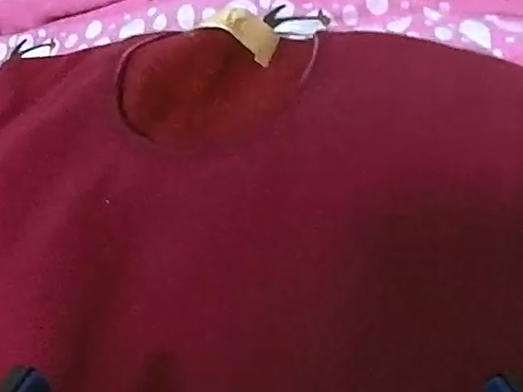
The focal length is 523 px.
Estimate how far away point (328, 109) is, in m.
0.211
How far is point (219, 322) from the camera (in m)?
0.161
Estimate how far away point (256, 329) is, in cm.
15.7
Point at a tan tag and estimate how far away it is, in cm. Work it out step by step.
Position in the image: (253, 34)
Endpoints: (215, 13), (275, 50)
Size in the image = √((275 - 215)² + (50 - 13)²) = 70 px
Real size ≈ 3.4 cm
Distance from the camera = focal length · real size / size in the image = 523 · 3.4 / 70 = 25.4 cm
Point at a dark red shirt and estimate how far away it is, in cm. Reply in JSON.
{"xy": [267, 256], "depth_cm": 17.3}
